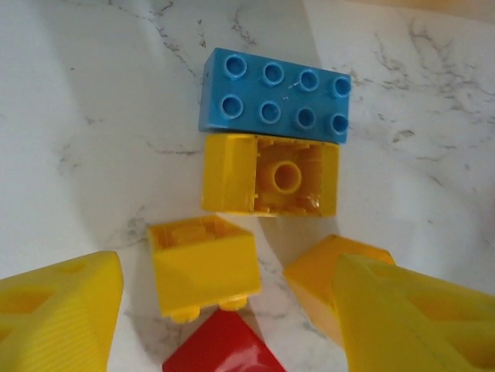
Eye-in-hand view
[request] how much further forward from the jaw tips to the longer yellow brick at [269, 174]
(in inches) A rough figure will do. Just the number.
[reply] 2
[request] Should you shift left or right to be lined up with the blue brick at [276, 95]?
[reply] right
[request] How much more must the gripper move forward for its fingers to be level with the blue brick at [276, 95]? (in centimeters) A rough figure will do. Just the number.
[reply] 6
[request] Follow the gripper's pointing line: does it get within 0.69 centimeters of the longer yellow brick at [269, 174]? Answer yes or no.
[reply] No
